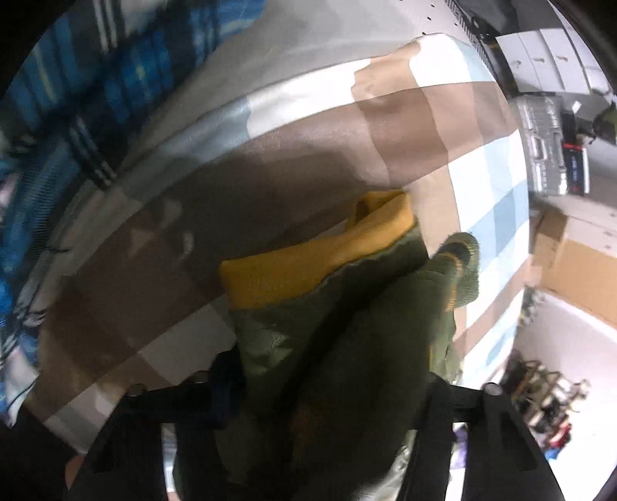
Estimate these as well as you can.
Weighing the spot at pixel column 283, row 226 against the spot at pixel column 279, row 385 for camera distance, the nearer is the spot at pixel column 279, row 385.
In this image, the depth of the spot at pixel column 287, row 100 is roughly 4 in.
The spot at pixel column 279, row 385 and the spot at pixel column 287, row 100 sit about 5 in from each other.
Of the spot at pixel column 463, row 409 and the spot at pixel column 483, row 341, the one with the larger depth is the spot at pixel column 483, row 341.
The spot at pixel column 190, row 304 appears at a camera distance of 5 in.
